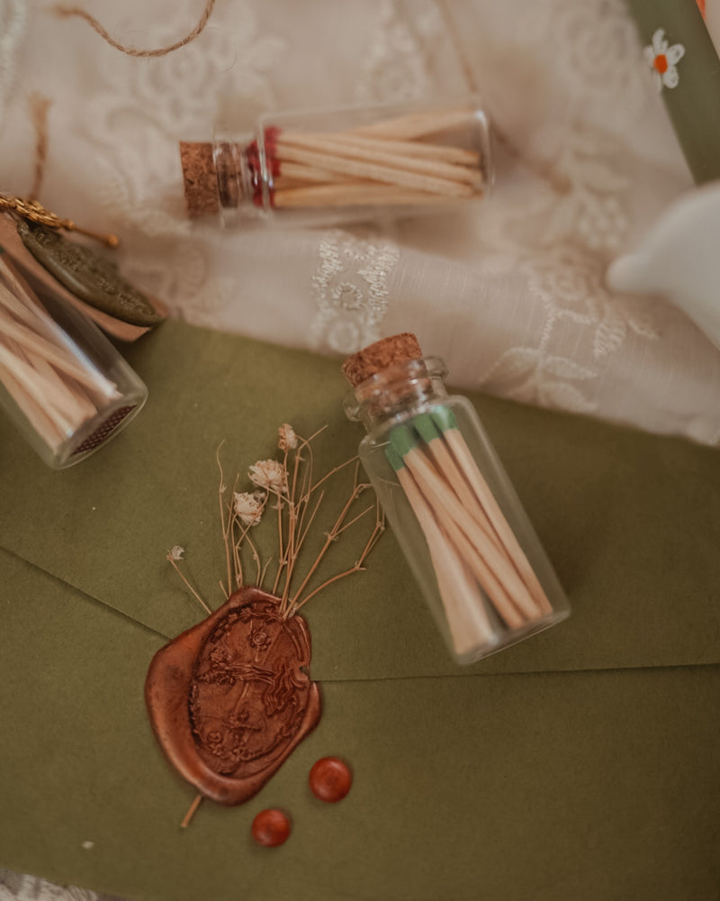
Would you mind estimating how wide the wooden matchstick at (489, 502) is?
Answer:
Approximately 0.002 metres
the clear glass vial at (451, 504), width
Answer:
Approximately 0.022 metres
To pick up the wax seal at (233, 696), how wide is it across?
Answer:
Approximately 0.033 metres
